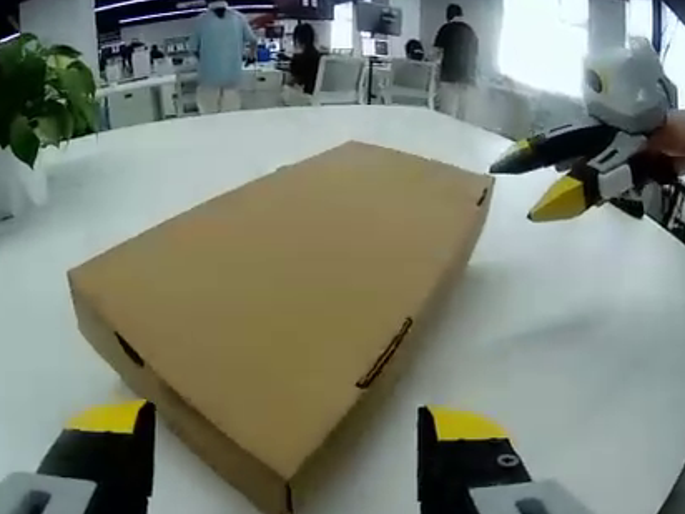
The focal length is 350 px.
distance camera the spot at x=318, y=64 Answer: About 2314 millimeters
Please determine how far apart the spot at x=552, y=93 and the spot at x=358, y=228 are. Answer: About 4594 millimeters
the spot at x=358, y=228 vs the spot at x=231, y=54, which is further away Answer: The spot at x=231, y=54
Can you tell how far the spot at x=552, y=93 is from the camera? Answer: About 3403 millimeters
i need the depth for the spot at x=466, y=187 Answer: About 266 millimeters
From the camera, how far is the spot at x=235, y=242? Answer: About 158 millimeters
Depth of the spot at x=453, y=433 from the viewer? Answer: About 92 millimeters
